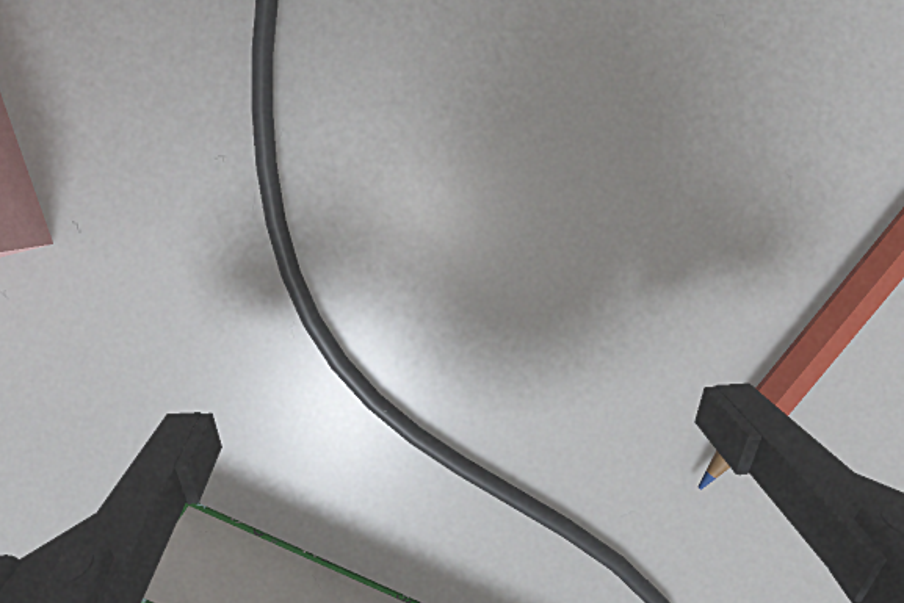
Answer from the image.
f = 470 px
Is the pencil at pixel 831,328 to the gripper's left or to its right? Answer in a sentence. The pencil at pixel 831,328 lies to the gripper's right.
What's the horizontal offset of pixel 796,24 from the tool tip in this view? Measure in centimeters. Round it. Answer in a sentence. To line the gripper up with pixel 796,24, it needs to move 10 centimeters right.
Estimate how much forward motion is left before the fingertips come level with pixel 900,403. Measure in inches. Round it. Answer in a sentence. The axial distance from the jaws to pixel 900,403 is 1 inch.
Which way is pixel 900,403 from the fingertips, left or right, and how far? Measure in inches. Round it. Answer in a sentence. The side-to-side move that centers the gripper on pixel 900,403 is 5 inches right.
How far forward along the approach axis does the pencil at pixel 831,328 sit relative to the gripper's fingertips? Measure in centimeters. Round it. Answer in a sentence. In the pointing direction, the distance still to close between the jaws and the pencil at pixel 831,328 is 3 centimeters.
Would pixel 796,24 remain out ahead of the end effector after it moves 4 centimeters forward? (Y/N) Y
